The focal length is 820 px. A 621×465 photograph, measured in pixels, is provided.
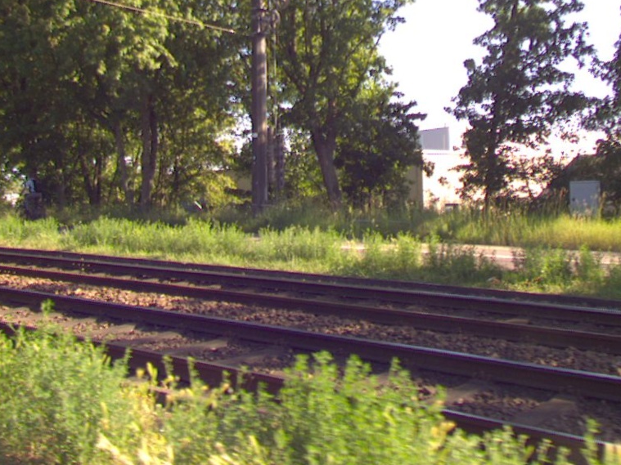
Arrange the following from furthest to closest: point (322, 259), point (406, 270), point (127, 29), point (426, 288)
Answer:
point (127, 29)
point (322, 259)
point (406, 270)
point (426, 288)

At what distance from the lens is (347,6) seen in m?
26.9

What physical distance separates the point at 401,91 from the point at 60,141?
12.3 m

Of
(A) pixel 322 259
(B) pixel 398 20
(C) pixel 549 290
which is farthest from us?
(B) pixel 398 20

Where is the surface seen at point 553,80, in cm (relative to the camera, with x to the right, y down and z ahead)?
(758, -463, 2547)

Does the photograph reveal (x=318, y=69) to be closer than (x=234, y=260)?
No

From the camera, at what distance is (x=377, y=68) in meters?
27.5

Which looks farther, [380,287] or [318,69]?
[318,69]

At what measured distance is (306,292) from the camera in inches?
434

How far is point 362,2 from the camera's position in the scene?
88.2ft

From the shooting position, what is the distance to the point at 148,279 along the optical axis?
12.6 m

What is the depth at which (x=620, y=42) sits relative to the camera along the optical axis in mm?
27145

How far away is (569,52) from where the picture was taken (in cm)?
2555

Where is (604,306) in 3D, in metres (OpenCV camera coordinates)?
(3.26, 0.79, 9.30)

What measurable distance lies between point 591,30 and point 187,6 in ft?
40.8

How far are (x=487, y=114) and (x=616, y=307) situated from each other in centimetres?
1918

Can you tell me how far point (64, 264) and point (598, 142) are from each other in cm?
2294

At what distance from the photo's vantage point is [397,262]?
11.8 m

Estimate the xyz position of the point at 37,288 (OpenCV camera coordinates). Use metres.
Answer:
(-3.65, 0.71, 10.86)

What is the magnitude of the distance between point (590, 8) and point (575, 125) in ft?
11.5

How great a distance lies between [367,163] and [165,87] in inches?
328

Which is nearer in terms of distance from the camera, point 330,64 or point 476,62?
point 330,64

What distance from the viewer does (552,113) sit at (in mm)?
27831
